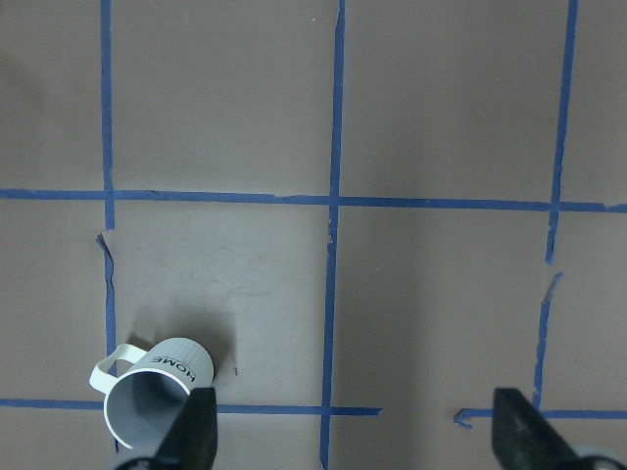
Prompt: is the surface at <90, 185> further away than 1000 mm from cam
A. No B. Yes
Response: A. No

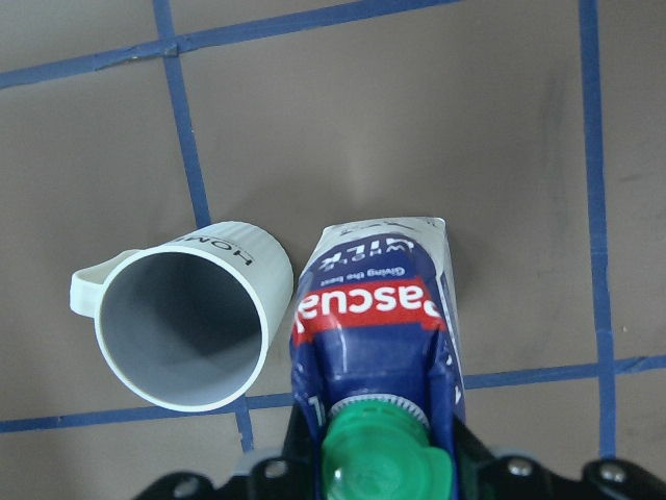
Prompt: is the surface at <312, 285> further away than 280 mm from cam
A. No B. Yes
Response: A. No

